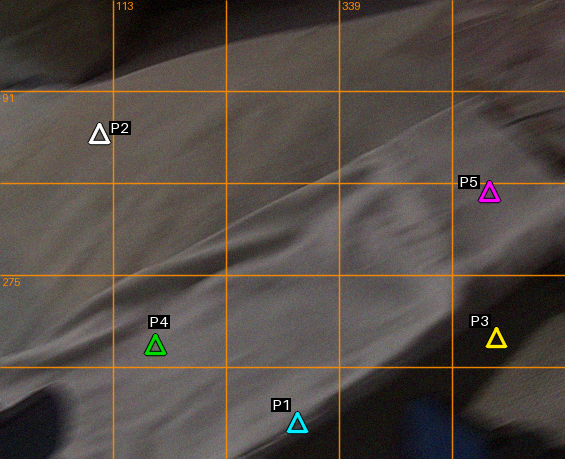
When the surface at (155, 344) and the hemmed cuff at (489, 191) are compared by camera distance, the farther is the surface at (155, 344).
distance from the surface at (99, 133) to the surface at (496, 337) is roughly 34.9 cm
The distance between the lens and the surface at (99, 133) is 40.2 cm.
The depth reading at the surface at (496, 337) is 14.4 cm.
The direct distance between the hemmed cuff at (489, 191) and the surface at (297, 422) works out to 10.0 cm.
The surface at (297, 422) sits 15.2 cm from the camera.
